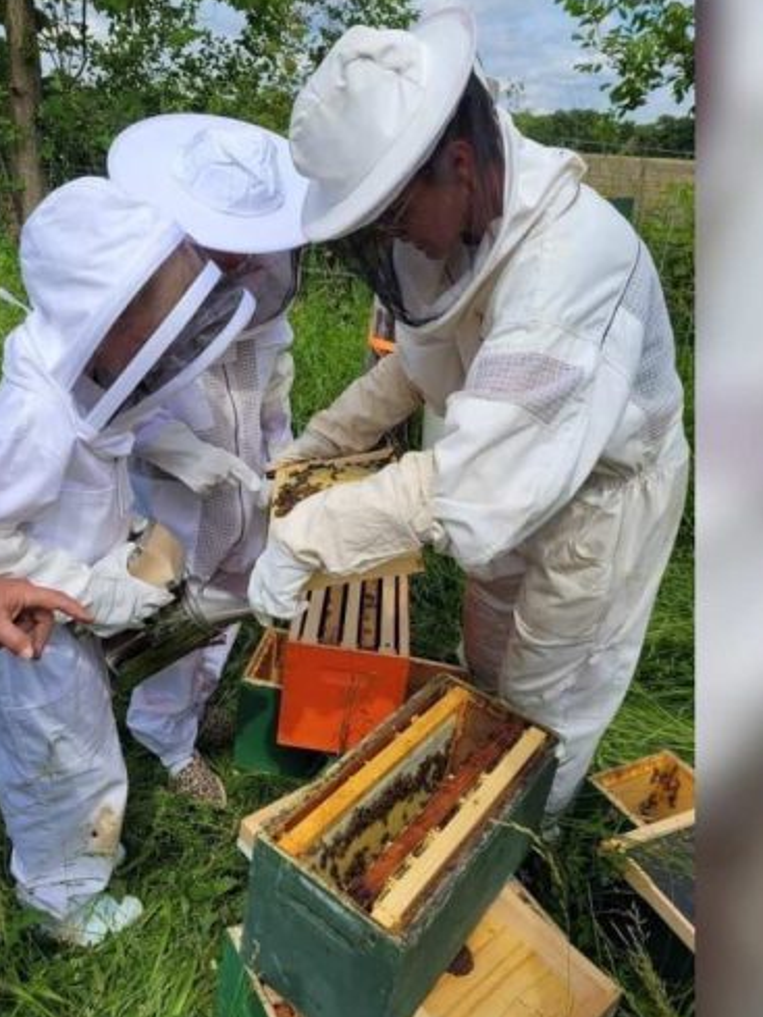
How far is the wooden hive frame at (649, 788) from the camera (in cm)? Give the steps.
Edges: (604, 798), (691, 767)
Physical span ≈ 30.9 cm
Span in the image = √((691 - 604)² + (798 - 767)²) = 92 px
Focal length ≈ 920 px
Distance from the camera = focal length · physical span / span in the image = 920 · 30.9 / 92 = 309.0 cm
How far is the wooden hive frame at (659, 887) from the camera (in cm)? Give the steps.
Edges: (686, 810), (689, 951)
Physical span ≈ 36.5 cm
Span in the image = √((689 - 686)² + (951 - 810)²) = 141 px
Distance from the camera = focal length · physical span / span in the image = 920 · 36.5 / 141 = 238.2 cm
